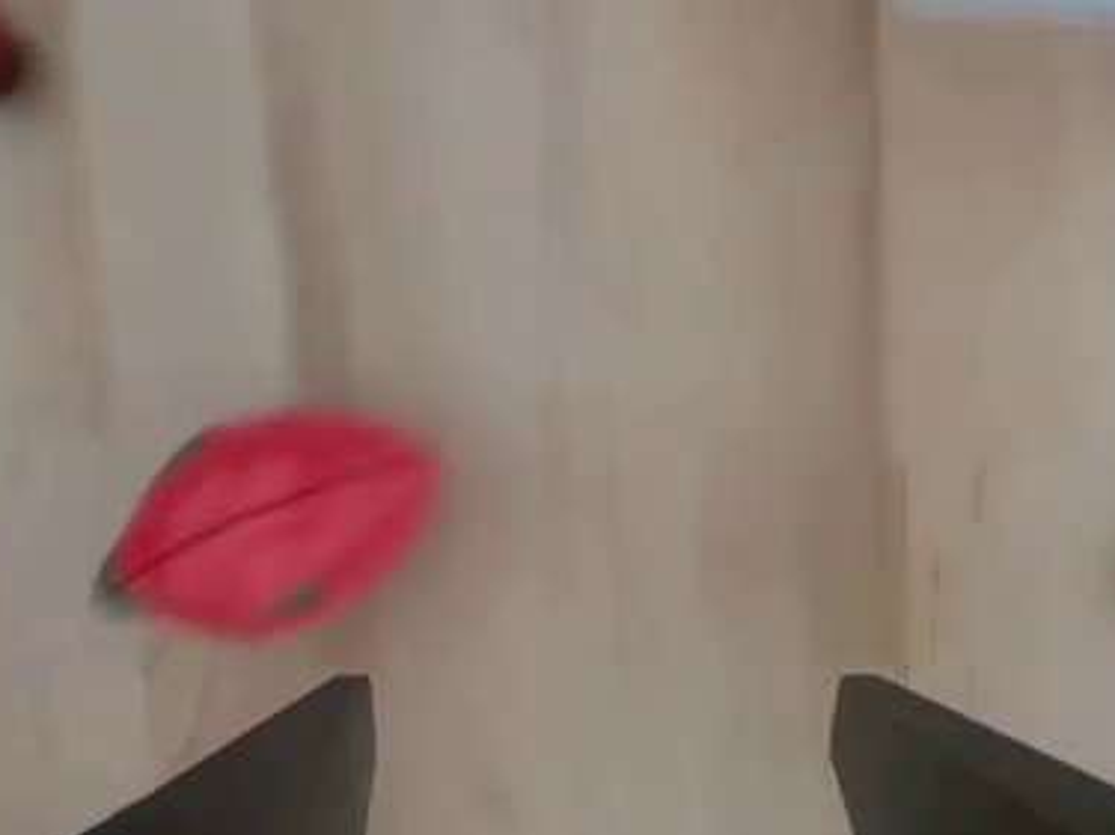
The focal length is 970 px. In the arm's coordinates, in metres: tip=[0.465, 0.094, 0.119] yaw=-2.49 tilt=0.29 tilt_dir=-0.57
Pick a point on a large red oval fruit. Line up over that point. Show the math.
Large red oval fruit: at (280, 518)
Where the gripper would land: (622, 574)
Error right in the picture ≈ -0.067 m
Error up in the picture ≈ 0.016 m
Picture right, in the arm's axes = (cos(yaw), sin(yaw)) = (cos(-2.49), sin(-2.49)) = (-0.795, -0.606)
Picture up, in the arm's axes = (-sin(yaw), cos(yaw)) = (0.606, -0.795)
Move = error right × picture right + error up × picture up = -0.067 × (-0.795, -0.606) + 0.016 × (0.606, -0.795) = (0.063, 0.028) m
Target = tip + move = (0.465, 0.094) + (0.063, 0.028) = (0.528, 0.122) m
Length of the move = √(0.063² + 0.028²) = 0.069 m
Lined up already (within 0.02 m)? 0.069 ≥ 0.02, so no
